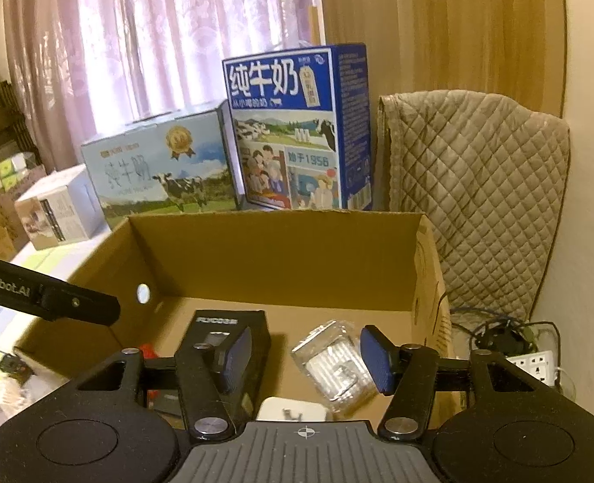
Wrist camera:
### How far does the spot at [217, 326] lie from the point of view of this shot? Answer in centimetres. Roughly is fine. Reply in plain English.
It's roughly 31 cm from the lens.

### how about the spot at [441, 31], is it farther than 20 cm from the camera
yep

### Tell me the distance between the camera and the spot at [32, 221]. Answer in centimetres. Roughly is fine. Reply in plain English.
Close to 55 cm.

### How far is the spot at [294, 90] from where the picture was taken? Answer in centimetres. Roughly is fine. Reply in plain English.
The camera is 43 cm from the spot at [294, 90].

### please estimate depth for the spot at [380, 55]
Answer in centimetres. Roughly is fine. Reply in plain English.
49 cm or so.

